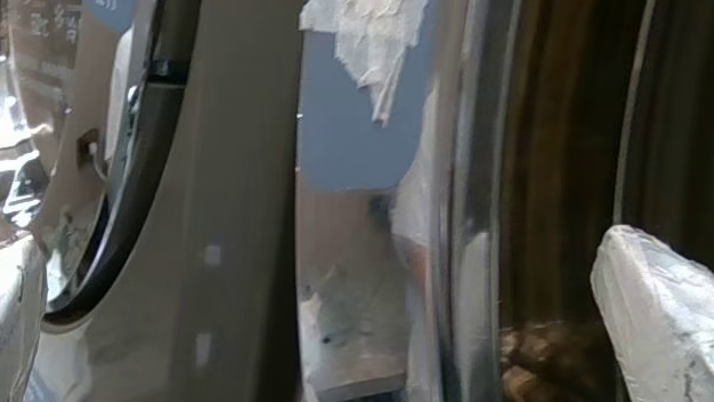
Prompt: Which of the two, the spot at pixel column 34, row 166 or the spot at pixel column 194, row 369, is further from the camera? Tell me briefly.
Response: the spot at pixel column 34, row 166

Prompt: Please determine whether the spot at pixel column 67, row 354 is closer to the camera than the spot at pixel column 240, row 331. (Y/N)
Response: N

Prompt: Say whether the spot at pixel column 129, row 117 is located less than 30 inches from the camera that shot this. (Y/N)
Response: Y

Prompt: the depth at the spot at pixel column 203, row 356? Answer in a sentence.
Response: It's roughly 14.1 inches from the lens.

Prompt: The spot at pixel column 153, row 45 — depth? Tell me briefly.
Response: Somewhere near 14.6 inches.

Prompt: Report the point-to-point distance between the spot at pixel column 194, row 369 and the spot at pixel column 34, row 166. Tell me briefly.
Response: ~12.5 inches

Prompt: Distance of the spot at pixel column 67, row 354 relative to the spot at pixel column 153, row 45? Tell me briefly.
Response: Around 9.0 inches.

Prompt: Based on this photo, what's the distance between the spot at pixel column 240, row 331 and the spot at pixel column 129, row 117? Answer in a sentence.
Response: I get 5.1 inches.

